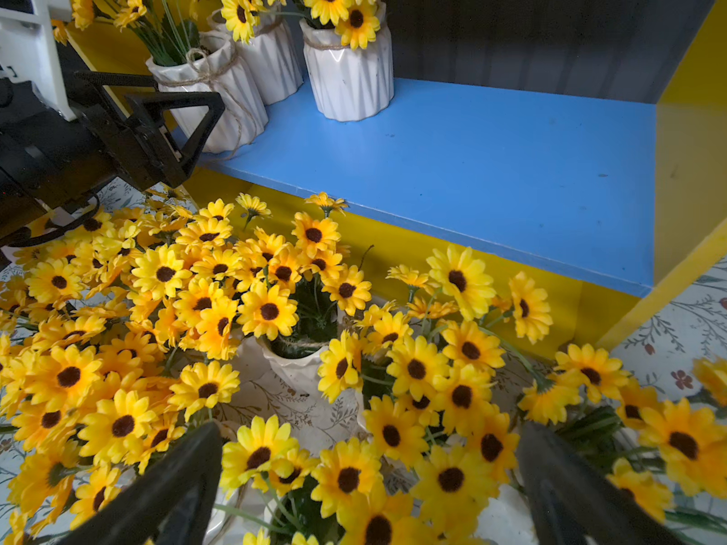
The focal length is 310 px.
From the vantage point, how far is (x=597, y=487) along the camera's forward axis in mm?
67

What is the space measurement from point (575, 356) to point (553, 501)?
0.130m

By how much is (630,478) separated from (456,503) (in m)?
0.082

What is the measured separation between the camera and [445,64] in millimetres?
511

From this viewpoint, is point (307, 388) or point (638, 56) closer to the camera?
point (307, 388)

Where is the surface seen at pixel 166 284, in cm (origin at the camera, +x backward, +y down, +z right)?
(-23.6, 0.8, -14.8)

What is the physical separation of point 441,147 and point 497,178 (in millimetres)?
63

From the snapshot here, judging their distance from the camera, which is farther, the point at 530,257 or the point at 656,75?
the point at 656,75

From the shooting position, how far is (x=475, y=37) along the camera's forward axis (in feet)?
1.517

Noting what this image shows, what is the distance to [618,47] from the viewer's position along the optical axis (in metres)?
0.396

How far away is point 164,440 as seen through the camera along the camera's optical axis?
19.4cm

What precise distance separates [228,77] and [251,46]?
0.209ft

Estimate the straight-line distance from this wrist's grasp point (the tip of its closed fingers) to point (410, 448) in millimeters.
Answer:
78

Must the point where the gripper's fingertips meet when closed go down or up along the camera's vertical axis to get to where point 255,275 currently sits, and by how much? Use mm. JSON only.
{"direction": "up", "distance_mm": 47}

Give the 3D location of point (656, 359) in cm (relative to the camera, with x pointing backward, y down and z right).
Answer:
(-28.6, 7.8, 28.5)

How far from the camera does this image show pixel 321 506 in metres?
0.159

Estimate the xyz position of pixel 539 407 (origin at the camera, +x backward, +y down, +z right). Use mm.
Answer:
(-167, 70, 98)

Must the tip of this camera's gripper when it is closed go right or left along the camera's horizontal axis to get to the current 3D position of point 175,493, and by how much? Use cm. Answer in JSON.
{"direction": "left", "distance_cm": 4.4}

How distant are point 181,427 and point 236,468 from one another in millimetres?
75

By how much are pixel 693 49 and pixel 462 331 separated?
0.276 meters

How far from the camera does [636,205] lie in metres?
0.212

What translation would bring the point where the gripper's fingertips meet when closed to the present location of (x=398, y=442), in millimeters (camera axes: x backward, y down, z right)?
(-67, 35, 15)

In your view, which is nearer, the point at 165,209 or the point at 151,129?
the point at 151,129

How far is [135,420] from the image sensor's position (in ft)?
0.617

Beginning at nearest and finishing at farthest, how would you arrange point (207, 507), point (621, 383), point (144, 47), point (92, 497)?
1. point (207, 507)
2. point (621, 383)
3. point (92, 497)
4. point (144, 47)

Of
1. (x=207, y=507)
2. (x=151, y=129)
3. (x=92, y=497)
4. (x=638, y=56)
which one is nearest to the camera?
(x=207, y=507)

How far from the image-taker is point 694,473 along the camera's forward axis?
129mm
